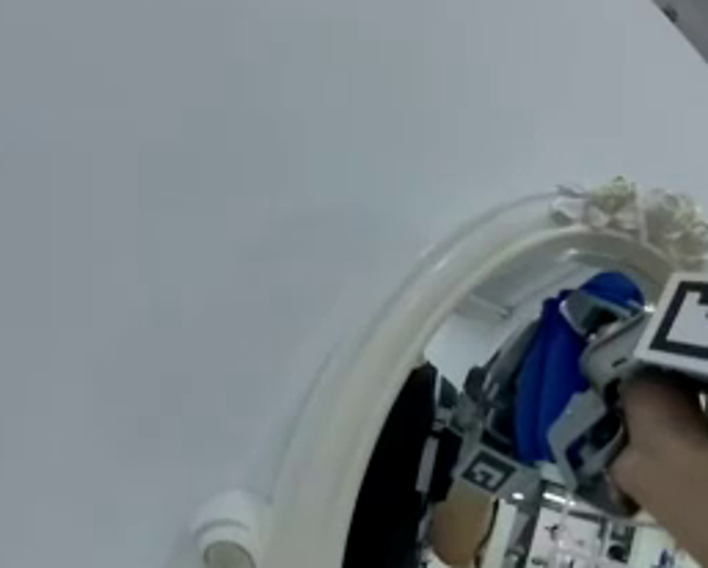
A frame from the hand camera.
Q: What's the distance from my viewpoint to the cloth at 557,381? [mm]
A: Approximately 301 millimetres.
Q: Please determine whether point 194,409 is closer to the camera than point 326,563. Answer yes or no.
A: No.
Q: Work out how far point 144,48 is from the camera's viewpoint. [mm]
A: Somewhere near 373 millimetres.
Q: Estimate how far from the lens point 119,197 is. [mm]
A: About 313 millimetres.
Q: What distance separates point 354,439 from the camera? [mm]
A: 256 millimetres from the camera.
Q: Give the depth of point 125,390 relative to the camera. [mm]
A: Estimated at 263 millimetres.
